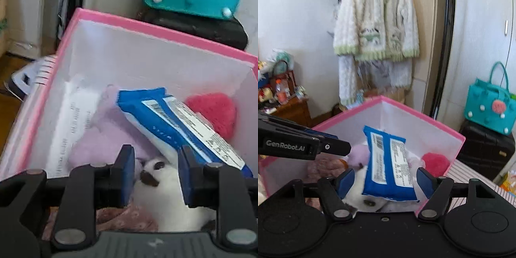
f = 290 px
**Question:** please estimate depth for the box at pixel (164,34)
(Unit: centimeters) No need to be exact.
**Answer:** About 28cm.

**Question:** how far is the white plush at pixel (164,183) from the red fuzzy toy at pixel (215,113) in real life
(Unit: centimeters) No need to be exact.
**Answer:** About 14cm.

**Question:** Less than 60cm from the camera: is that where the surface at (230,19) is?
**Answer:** No.

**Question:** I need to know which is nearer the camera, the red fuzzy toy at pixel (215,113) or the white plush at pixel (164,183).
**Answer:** The white plush.

